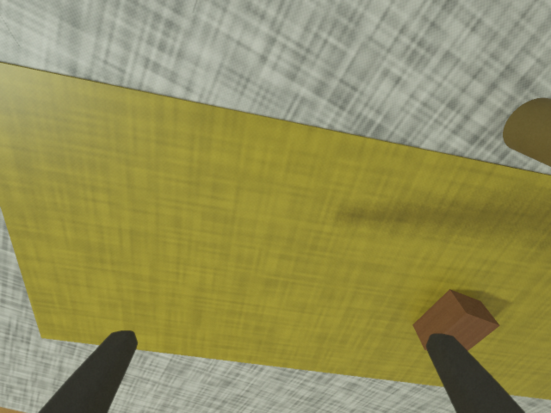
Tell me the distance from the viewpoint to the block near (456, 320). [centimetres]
19.7 centimetres

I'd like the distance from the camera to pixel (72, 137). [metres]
0.156 metres

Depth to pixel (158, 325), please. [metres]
0.232 metres

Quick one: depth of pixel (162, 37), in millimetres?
135 millimetres

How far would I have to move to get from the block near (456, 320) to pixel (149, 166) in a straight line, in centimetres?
22.1 centimetres

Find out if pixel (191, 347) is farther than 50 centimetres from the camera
no

